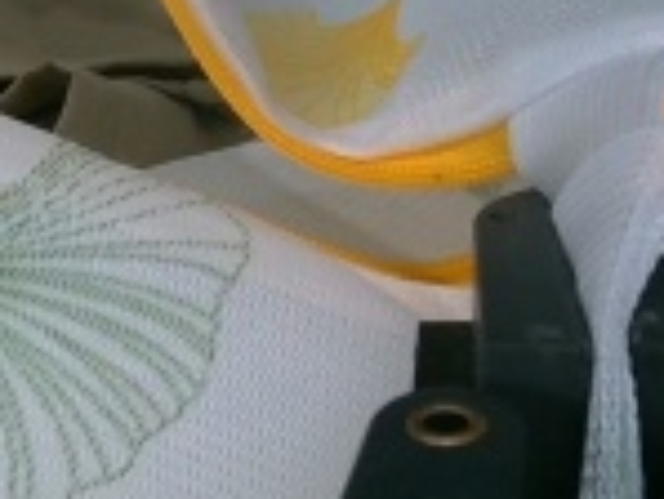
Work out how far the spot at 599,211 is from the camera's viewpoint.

9.7 cm

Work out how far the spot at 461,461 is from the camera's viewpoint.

6.8 cm

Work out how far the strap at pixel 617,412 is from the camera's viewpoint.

7.6 cm

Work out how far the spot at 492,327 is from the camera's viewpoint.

8.2 cm

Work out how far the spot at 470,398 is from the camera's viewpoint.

7.5 cm

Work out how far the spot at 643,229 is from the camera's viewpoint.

8.9 cm

